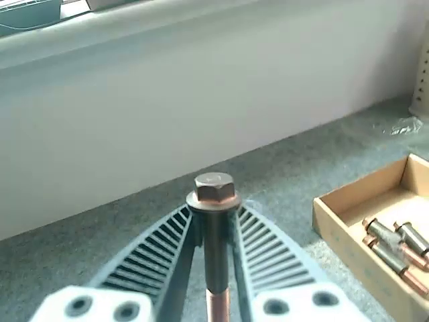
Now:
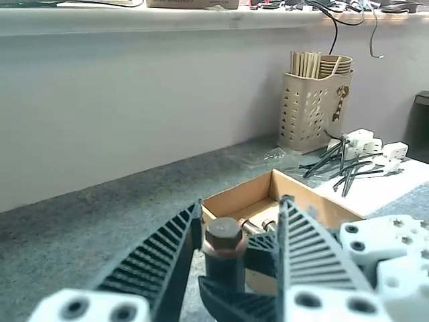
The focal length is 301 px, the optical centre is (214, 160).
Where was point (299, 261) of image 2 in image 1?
on the gripper
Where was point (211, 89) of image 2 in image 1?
[327, 54]
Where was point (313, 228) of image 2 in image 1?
on the gripper
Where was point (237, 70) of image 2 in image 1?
[361, 26]
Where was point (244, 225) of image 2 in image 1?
[372, 225]
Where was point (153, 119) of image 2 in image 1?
[262, 97]
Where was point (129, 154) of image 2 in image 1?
[238, 135]
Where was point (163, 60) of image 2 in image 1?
[273, 30]
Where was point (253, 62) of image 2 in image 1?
[382, 12]
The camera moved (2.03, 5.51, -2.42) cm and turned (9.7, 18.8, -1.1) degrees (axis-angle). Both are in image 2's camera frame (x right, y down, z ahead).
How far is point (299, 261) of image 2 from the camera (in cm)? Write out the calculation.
In image 1: it moves with the camera, so can't triangulate
Depth by eye ≈ 9.3 cm
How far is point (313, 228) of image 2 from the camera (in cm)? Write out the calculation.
In image 1: it moves with the camera, so can't triangulate
Depth by eye ≈ 10.7 cm
